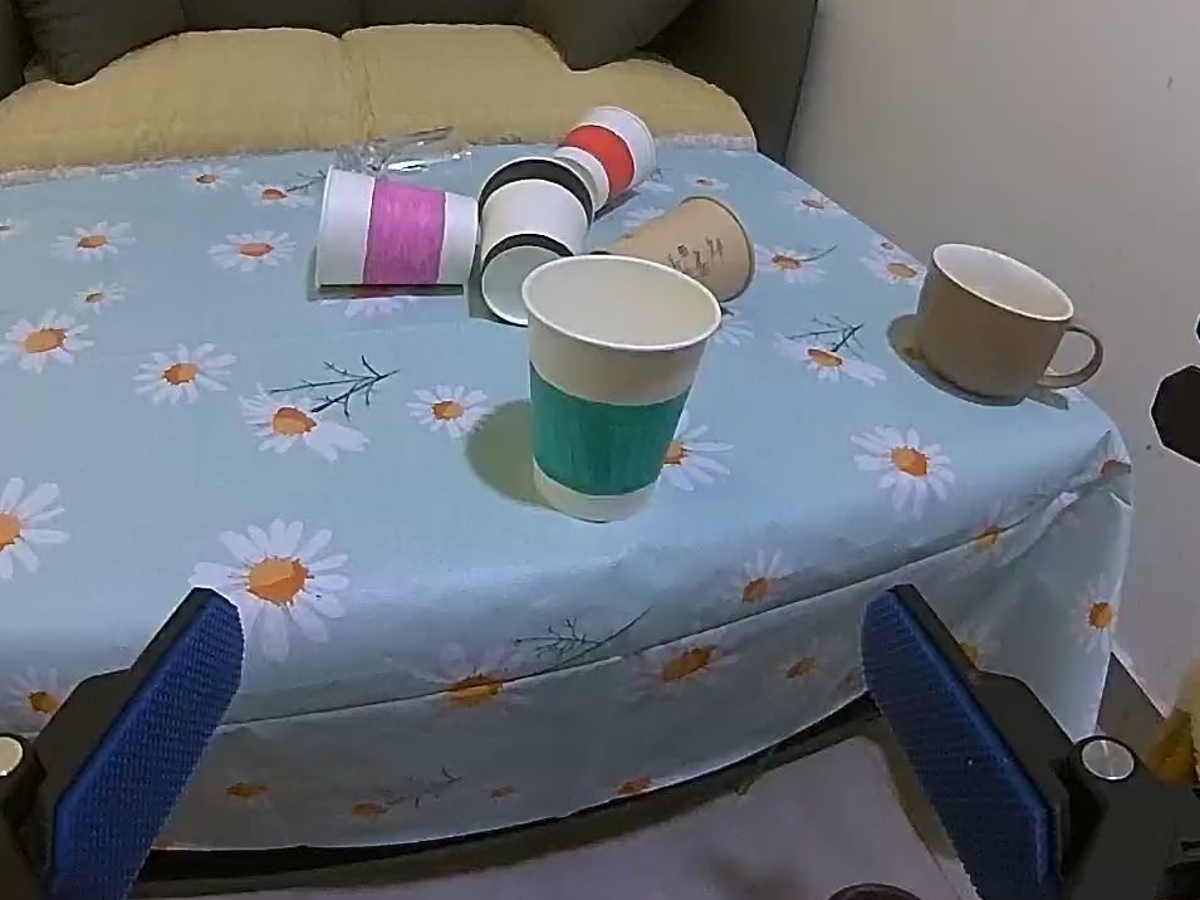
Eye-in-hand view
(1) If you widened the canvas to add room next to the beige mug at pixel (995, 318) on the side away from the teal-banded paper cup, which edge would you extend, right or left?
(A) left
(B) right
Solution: (B) right
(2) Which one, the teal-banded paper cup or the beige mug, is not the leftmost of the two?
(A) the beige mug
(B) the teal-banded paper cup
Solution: (A) the beige mug
